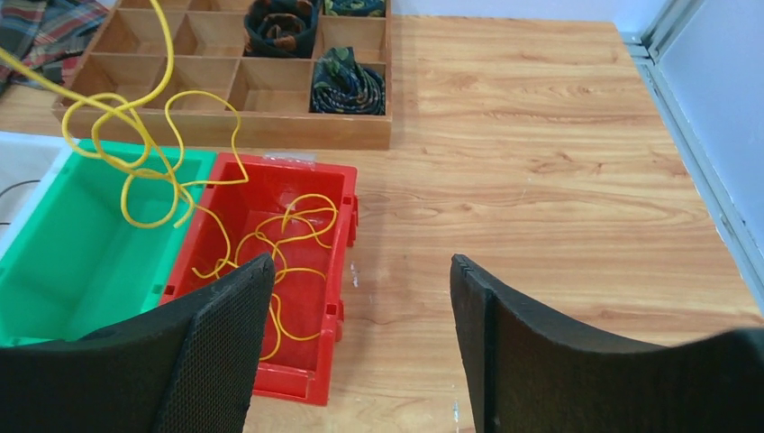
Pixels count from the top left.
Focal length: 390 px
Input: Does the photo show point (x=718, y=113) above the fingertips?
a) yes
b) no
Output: a
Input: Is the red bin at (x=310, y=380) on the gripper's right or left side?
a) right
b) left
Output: b
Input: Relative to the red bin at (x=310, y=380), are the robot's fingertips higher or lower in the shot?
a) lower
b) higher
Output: b
